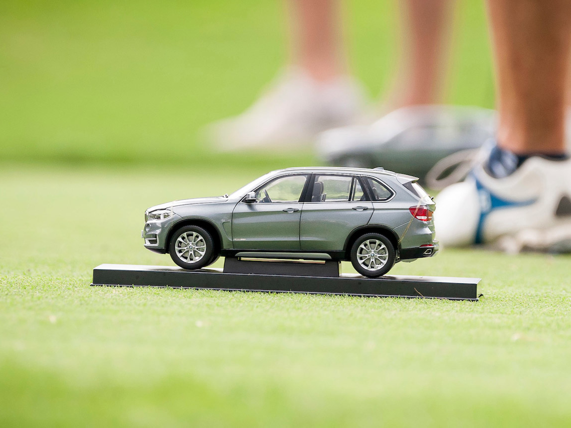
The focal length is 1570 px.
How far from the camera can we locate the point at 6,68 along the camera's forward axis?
57882 millimetres

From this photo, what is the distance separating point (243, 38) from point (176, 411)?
56.0 m

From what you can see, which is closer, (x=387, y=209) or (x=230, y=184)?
(x=387, y=209)

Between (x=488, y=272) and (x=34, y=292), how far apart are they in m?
5.57

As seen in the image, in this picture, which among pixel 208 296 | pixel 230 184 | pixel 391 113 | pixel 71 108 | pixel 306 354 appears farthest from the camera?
pixel 71 108

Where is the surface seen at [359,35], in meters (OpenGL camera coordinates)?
(3.05, 7.38, -64.80)

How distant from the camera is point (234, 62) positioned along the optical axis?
5995 centimetres

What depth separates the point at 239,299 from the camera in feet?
38.0

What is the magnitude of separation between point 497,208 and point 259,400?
11482mm

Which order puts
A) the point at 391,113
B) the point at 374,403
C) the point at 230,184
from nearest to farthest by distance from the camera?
the point at 374,403 < the point at 230,184 < the point at 391,113

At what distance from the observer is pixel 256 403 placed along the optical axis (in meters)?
7.34

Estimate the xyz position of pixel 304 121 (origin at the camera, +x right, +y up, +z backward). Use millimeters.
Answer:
(594, 2976, -50092)

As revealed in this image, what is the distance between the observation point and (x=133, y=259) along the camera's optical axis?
54.4ft

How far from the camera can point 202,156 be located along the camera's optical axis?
4738 centimetres

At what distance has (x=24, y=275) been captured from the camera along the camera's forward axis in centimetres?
1339

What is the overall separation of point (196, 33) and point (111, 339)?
54.2 metres

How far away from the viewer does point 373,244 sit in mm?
12279

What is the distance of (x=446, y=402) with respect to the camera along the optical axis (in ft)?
24.5

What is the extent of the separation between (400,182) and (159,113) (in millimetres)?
42029

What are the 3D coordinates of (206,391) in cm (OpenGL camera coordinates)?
(-38, -86, -756)

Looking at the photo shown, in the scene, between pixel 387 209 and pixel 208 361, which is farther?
pixel 387 209

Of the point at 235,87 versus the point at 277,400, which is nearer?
the point at 277,400

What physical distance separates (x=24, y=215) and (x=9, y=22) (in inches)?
1536
